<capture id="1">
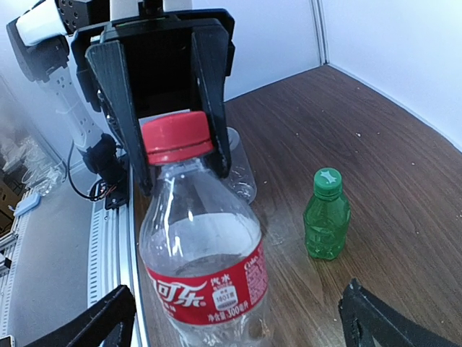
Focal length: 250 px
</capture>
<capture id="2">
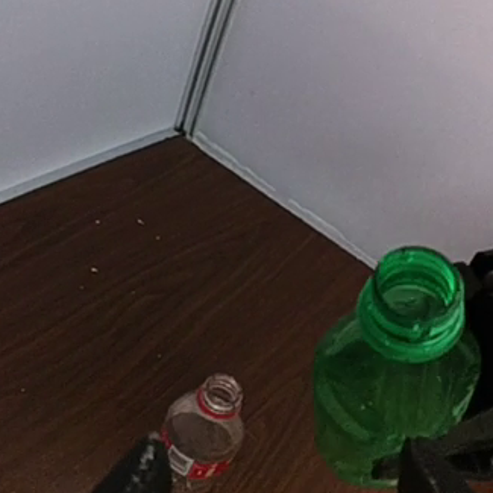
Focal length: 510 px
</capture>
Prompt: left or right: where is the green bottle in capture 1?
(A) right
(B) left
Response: (A)

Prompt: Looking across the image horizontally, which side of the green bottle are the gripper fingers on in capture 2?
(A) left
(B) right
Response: (A)

